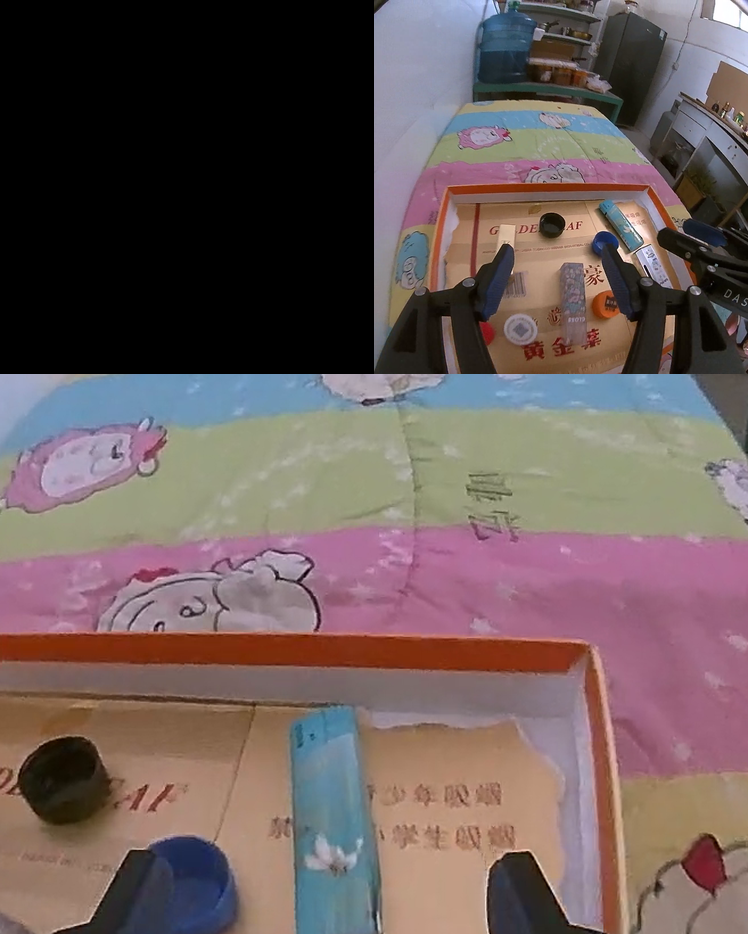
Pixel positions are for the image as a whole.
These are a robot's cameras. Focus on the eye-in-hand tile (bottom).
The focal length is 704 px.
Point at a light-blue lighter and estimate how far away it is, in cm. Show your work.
Location: (332, 827)
Edge pixels: (292, 836), (375, 832)
Apparent size = √((375 - 292)² + (836 - 832)²) = 83 px
True size ≈ 2.3 cm
Distance = focal length × true size / apparent size = 704 × 2.3 / 83 = 19.5 cm
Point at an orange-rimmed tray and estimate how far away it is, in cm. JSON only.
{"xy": [221, 651], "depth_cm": 22.9}
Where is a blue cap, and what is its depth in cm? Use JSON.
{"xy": [196, 887], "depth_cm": 18.4}
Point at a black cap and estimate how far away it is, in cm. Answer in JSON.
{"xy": [62, 779], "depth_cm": 22.4}
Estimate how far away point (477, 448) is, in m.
0.350
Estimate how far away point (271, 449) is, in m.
0.375
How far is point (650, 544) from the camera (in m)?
0.282
